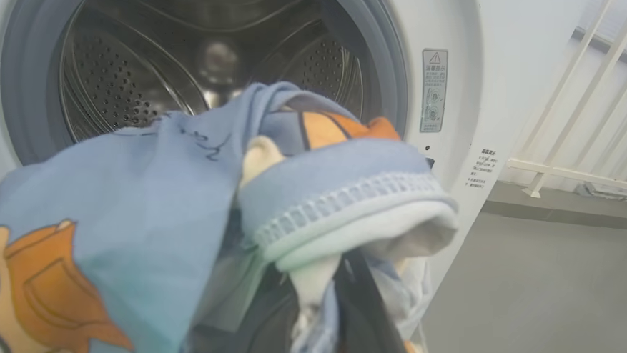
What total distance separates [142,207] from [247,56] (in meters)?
0.574

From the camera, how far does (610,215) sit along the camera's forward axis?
1666 mm

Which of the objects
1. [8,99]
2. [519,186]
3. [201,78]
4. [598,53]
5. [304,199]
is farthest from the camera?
[519,186]

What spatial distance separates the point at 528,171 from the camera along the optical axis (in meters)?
1.623

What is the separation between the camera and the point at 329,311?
74 millimetres

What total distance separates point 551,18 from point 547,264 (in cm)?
118.9

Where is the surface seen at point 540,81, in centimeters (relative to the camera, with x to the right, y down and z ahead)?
(22.7, -9.6, 34.1)

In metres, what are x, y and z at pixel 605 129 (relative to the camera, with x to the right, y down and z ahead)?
(1.376, -0.224, 1.567)

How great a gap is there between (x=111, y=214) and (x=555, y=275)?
1.437 m

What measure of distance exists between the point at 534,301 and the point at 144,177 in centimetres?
120.2

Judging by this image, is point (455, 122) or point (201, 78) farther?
point (201, 78)

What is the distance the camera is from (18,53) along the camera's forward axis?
9.55 inches

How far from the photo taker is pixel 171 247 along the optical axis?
8.1 cm

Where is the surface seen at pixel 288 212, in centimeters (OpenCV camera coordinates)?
(-0.5, 0.8, 7.4)

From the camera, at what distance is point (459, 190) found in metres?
0.382

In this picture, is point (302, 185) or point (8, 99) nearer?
point (302, 185)

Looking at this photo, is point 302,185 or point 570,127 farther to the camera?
point 570,127

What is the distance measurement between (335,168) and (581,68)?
1.778 m

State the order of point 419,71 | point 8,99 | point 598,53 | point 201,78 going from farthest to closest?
point 598,53
point 201,78
point 419,71
point 8,99

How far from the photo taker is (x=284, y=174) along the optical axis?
0.078 meters

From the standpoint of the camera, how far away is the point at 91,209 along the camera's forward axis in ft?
0.284

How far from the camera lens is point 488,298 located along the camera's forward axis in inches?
37.52

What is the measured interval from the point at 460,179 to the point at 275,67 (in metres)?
0.391
